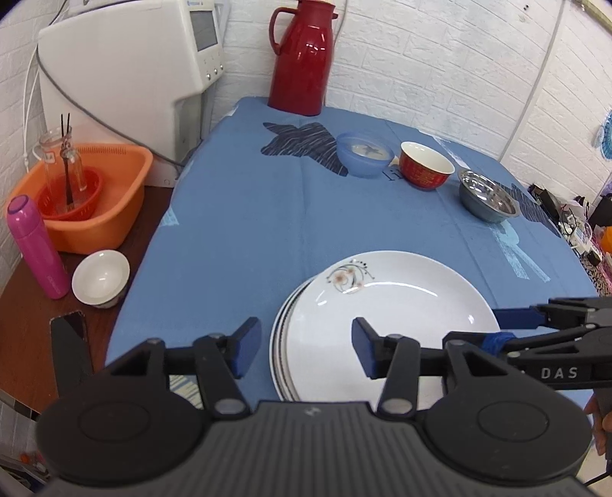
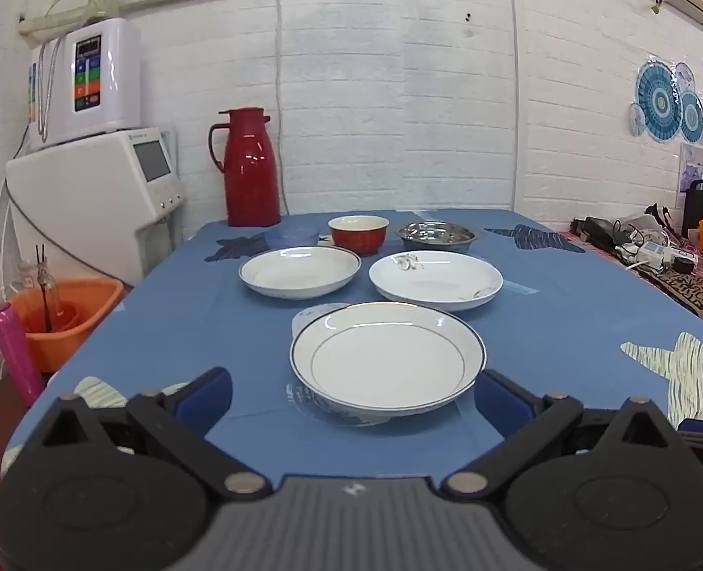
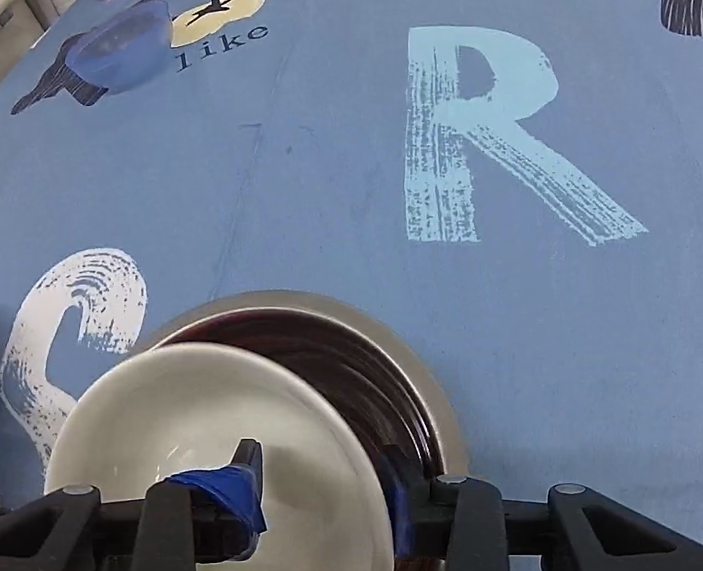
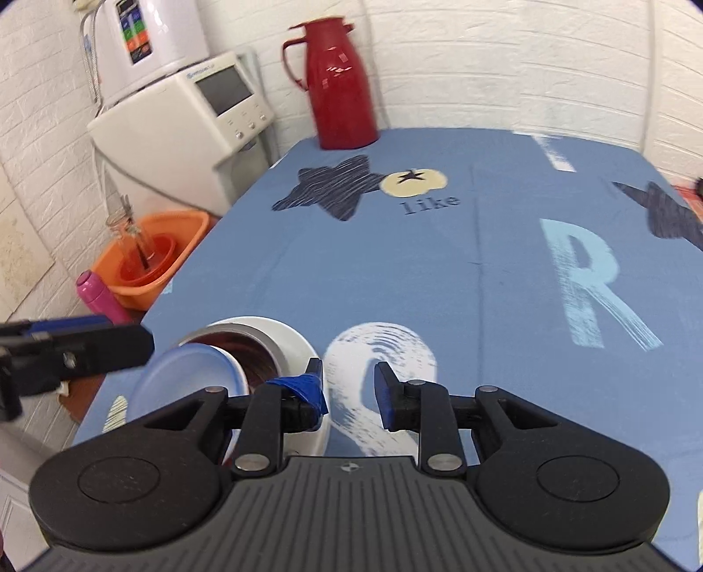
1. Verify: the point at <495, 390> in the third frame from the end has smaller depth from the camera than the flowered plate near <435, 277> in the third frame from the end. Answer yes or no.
yes
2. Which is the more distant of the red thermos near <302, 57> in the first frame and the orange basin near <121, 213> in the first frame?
My answer is the red thermos.
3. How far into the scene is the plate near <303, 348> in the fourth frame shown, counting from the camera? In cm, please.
Depth: 24.9 centimeters.
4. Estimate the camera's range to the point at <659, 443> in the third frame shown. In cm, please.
Maybe 17.7 centimeters.
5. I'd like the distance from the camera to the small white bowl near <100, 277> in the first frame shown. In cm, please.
38.3 centimeters.
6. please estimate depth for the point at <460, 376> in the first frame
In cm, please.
The camera is 6.9 centimeters from the point at <460, 376> in the first frame.
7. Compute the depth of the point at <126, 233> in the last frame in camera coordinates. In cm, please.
63.1 centimeters or so.
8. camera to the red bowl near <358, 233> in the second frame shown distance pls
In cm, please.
62.7 centimeters or so.
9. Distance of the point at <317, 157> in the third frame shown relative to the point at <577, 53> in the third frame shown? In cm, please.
I get 18.9 centimeters.
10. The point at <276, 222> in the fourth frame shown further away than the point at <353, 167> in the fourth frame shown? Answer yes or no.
no
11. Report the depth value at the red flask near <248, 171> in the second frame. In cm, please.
Around 85.5 centimeters.
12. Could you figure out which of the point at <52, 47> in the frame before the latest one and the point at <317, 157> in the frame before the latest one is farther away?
That's the point at <52, 47> in the frame before the latest one.
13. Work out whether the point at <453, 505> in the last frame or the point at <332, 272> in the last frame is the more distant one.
the point at <332, 272> in the last frame
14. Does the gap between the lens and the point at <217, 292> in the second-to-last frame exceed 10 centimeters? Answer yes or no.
yes
